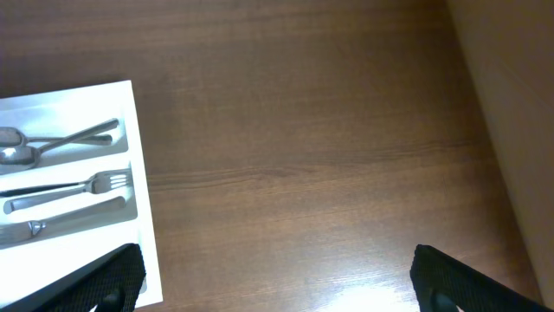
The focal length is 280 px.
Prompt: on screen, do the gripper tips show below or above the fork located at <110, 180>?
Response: below

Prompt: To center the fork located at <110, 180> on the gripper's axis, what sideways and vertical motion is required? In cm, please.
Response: left by 26.6 / down by 15.2

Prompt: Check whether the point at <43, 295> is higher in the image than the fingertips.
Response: no

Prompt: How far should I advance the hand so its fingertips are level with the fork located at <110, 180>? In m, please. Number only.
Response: 0.317

